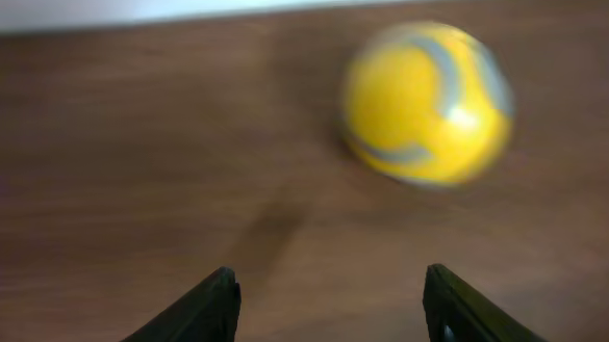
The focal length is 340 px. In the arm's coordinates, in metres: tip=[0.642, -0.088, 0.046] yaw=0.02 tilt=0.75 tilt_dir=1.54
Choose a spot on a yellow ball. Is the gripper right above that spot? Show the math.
Yellow ball: at (427, 105)
Spot straight below the gripper: (326, 276)
Gap right in the image ~ 0.031 m
Gap up in the image ~ 0.056 m
Image right, in the arm's axes = (cos(yaw), sin(yaw)) = (cos(0.02), sin(0.02)) = (1.000, 0.020)
Image up, in the arm's axes = (-sin(yaw), cos(yaw)) = (-0.020, 1.000)
Move = gap right * image right + gap up * image up = 0.031 * (1.000, 0.020) + 0.056 * (-0.020, 1.000) = (0.030, 0.057) m
New position = tip + move = (0.642, -0.088) + (0.030, 0.057) = (0.672, -0.031) m
Distance to move = sqrt(0.030**2 + 0.057**2) = 0.064 m
Lined up (within 0.02 m)? 0.064 >= 0.02, so no
